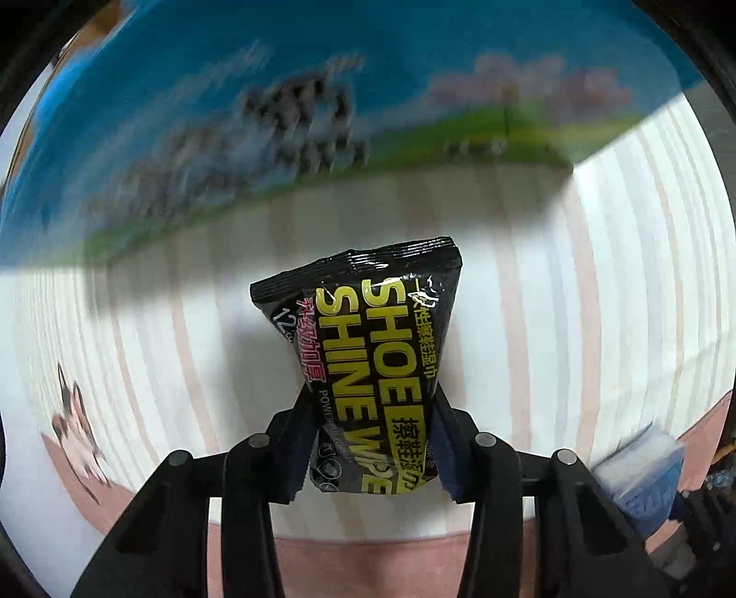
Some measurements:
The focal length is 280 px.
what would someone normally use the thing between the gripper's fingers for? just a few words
wiping shoes clean
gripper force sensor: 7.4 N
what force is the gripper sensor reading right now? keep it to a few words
7.4 N
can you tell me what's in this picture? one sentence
a black gripper is holding a small packet over a striped cloth, with a blue and green box with cow pictures at the top and a small blue and white item at the lower right.
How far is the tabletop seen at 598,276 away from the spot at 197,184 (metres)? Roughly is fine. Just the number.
0.18
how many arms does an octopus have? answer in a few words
eight arms
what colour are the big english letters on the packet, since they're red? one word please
yellow
